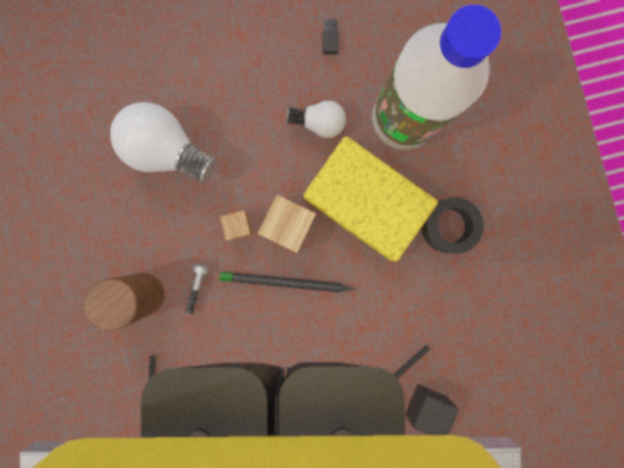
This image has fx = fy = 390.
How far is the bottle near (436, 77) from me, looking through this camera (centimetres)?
24

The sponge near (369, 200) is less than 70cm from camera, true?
Yes.

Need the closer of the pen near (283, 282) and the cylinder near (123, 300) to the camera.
cylinder

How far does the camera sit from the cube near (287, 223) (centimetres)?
32

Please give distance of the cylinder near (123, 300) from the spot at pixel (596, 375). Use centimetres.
42

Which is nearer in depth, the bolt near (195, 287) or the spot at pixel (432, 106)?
spot at pixel (432, 106)

